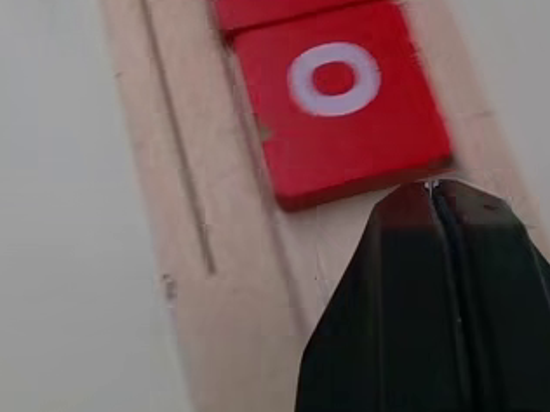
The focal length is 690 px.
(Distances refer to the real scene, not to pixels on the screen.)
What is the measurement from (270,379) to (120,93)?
53 mm

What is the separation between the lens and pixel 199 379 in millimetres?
107

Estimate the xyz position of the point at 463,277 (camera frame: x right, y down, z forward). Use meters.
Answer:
(0.019, 0.007, 0.067)

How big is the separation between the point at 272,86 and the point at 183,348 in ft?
0.143

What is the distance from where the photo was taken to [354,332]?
0.071m

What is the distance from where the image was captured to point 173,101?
4.61 inches

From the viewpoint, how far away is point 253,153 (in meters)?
0.114

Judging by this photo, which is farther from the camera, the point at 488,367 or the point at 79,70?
the point at 79,70

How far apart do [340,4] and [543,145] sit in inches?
1.71

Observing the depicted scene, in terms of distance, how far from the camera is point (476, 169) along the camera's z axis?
11.3 centimetres

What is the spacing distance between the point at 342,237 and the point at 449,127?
0.027m

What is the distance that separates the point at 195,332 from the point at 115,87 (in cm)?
4.6

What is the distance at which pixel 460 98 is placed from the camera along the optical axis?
115 mm

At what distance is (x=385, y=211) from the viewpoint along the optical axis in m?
0.083

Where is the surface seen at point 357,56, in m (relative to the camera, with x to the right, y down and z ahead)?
(0.014, -0.025, 0.114)

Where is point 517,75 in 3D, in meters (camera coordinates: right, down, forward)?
(0.044, -0.023, 0.118)

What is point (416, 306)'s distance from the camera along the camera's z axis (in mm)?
67

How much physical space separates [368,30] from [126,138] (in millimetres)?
46

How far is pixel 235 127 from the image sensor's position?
0.377 ft

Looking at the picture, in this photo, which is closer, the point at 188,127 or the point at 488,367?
the point at 488,367

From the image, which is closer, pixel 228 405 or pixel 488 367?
pixel 488 367
